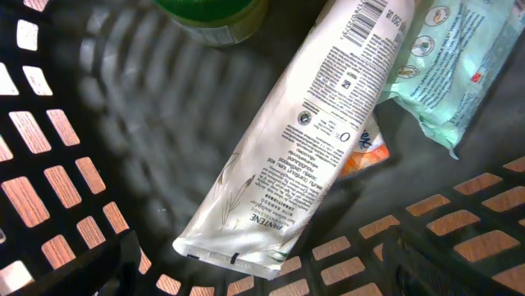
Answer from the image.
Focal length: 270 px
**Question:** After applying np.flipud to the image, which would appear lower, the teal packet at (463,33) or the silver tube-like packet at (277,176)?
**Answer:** the teal packet

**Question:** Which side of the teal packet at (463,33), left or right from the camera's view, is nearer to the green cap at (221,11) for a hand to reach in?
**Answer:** left

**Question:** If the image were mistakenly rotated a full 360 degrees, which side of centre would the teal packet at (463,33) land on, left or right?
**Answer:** right

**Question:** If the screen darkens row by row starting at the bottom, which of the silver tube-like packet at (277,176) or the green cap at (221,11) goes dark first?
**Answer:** the silver tube-like packet

